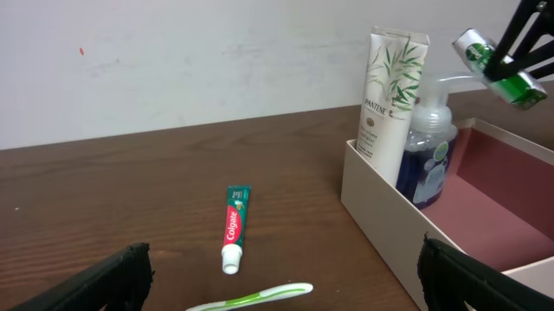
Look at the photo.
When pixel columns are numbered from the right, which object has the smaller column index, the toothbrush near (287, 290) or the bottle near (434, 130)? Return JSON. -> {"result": "the bottle"}
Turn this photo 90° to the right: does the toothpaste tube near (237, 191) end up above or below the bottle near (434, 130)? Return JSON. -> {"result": "above"}
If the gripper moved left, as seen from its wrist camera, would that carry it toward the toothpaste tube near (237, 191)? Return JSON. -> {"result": "yes"}
